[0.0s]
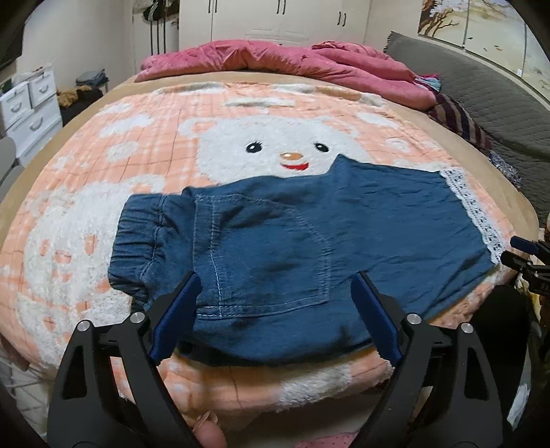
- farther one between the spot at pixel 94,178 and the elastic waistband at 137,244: spot at pixel 94,178
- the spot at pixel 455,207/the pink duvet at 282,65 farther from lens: pink duvet at 282,65
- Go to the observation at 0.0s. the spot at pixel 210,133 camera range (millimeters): 338
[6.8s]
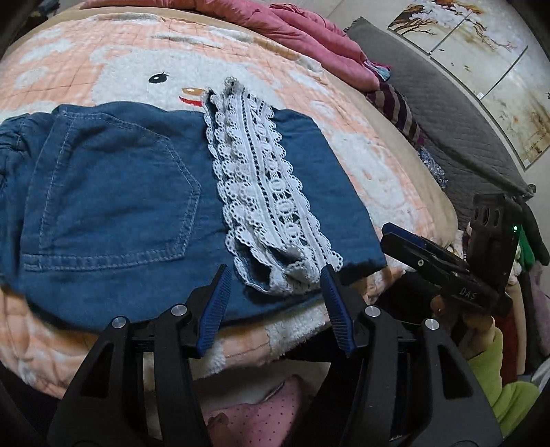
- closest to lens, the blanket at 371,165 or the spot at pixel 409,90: blanket at 371,165
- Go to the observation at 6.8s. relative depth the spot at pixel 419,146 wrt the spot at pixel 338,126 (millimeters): 572
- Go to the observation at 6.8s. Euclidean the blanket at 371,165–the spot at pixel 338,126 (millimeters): 106
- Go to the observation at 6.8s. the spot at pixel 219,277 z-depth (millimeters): 99
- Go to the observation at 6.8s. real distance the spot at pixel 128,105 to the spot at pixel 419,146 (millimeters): 1323
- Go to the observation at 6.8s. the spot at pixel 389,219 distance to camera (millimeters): 300
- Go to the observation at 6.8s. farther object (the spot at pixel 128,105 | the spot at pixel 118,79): spot at pixel 118,79
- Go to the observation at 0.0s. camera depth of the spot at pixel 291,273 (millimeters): 160
